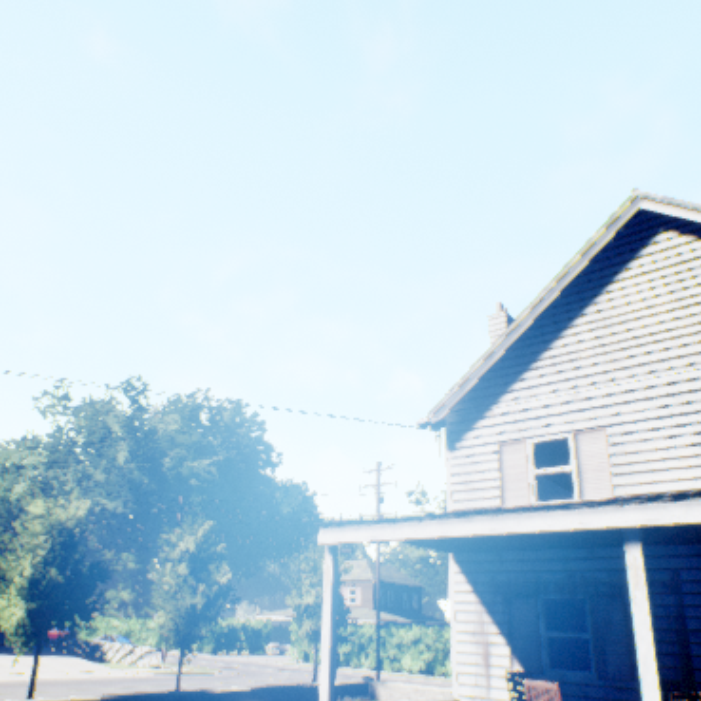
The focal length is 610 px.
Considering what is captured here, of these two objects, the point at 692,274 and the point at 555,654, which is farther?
the point at 692,274

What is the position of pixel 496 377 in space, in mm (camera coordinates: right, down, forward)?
(3607, 761, 15603)

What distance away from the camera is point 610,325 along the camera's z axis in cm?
1442

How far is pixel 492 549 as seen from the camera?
13.6m

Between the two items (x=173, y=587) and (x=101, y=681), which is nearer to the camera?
(x=173, y=587)

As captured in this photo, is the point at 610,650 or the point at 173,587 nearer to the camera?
the point at 610,650

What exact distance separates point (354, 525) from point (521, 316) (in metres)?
7.41

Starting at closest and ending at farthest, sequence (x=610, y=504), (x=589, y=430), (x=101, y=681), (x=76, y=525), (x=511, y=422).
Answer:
1. (x=610, y=504)
2. (x=589, y=430)
3. (x=511, y=422)
4. (x=76, y=525)
5. (x=101, y=681)

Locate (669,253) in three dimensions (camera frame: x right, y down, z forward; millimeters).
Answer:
(6928, -2006, 14299)

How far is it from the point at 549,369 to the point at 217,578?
50.5 feet

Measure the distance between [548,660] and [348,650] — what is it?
37814 millimetres

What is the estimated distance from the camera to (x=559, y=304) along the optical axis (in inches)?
605

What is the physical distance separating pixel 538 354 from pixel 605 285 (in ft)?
6.86

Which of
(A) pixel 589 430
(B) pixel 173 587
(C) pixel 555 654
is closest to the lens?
(C) pixel 555 654

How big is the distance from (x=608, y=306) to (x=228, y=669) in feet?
118

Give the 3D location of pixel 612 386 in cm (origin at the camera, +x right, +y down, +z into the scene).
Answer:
(570, 89, 1387)

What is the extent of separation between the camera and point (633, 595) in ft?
25.4

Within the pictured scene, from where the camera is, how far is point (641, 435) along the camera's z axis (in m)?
13.1

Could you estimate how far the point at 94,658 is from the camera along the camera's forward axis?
40.0 metres

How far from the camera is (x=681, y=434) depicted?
12707mm

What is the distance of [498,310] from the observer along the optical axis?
72.0ft

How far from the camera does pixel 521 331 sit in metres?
15.2

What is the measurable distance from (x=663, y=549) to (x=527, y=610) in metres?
3.01
